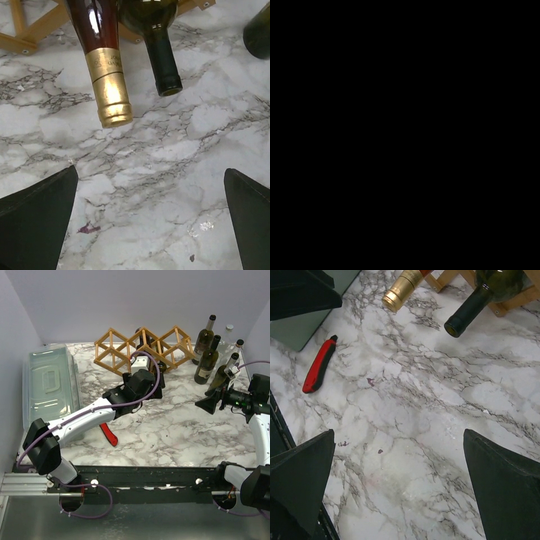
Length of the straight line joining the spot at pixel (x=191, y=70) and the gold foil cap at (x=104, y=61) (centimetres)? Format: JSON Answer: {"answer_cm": 21.5}
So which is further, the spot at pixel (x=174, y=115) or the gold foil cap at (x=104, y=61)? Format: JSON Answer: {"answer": "spot at pixel (x=174, y=115)"}
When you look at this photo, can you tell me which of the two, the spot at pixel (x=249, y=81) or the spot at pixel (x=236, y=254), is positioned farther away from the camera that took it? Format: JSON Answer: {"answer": "spot at pixel (x=249, y=81)"}
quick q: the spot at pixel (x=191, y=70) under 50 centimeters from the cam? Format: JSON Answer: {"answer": true}
